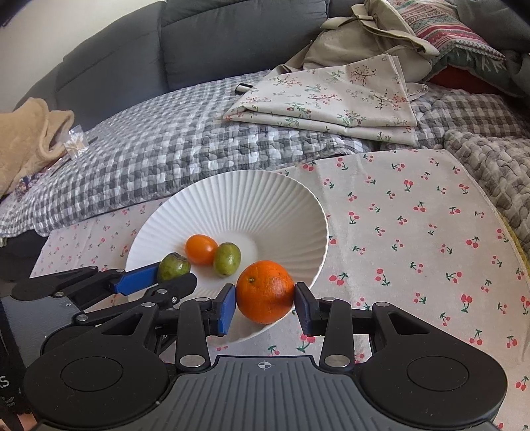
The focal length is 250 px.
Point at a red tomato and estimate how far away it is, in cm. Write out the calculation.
Location: (199, 247)
Endpoints: (196, 264), (204, 235)
Apparent size = √((204 − 196)² + (264 − 235)²) = 30 px
Real size ≈ 3.3 cm
Distance from the camera = focal length × real size / apparent size = 250 × 3.3 / 30 = 27.5 cm
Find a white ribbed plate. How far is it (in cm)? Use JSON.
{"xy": [262, 211], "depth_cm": 28.0}
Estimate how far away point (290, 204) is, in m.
0.263
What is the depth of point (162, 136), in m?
0.407
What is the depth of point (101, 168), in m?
0.399
